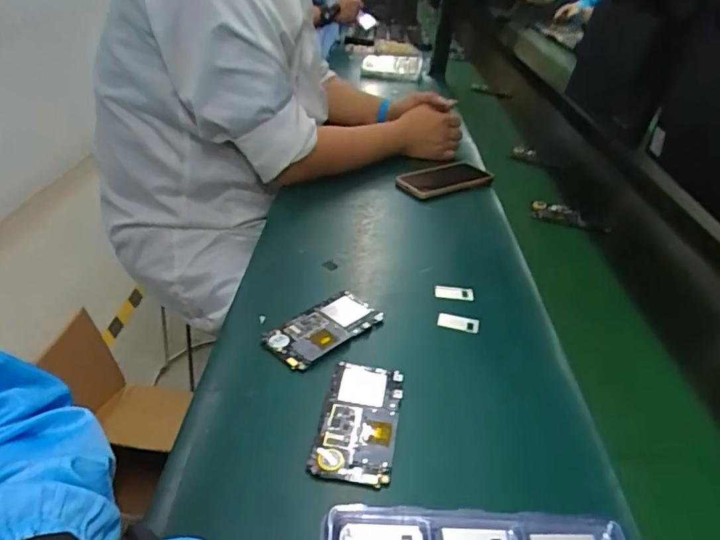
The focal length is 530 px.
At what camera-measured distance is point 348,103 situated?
1.05m

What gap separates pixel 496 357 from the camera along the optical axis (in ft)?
1.82

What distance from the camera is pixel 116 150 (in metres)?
0.89

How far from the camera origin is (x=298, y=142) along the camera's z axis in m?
0.78

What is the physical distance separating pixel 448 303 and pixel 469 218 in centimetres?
20.0

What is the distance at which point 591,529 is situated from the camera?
362 millimetres

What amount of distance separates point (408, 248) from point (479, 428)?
27.7 centimetres

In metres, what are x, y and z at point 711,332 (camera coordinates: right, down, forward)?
(0.517, 0.091, 0.779)

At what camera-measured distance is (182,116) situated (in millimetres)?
819

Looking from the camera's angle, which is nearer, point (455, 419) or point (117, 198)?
point (455, 419)

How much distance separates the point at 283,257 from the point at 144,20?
0.41m

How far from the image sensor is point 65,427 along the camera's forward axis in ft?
0.98

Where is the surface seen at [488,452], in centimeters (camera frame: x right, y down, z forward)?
(12.5, 17.6, 51.3)

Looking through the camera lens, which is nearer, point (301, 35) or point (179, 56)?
point (179, 56)

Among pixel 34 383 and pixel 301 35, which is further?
pixel 301 35

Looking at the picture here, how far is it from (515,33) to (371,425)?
7.037 ft

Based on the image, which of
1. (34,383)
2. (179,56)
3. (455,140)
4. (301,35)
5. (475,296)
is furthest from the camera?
(455,140)

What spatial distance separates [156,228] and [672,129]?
2.997ft

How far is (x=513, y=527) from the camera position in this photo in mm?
362

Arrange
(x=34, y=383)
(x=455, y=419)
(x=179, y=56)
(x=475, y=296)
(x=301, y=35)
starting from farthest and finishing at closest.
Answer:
1. (x=301, y=35)
2. (x=179, y=56)
3. (x=475, y=296)
4. (x=455, y=419)
5. (x=34, y=383)

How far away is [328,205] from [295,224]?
0.08 meters

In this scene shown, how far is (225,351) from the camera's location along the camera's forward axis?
515 mm

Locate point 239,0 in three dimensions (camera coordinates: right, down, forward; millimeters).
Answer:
(-163, -363, 713)
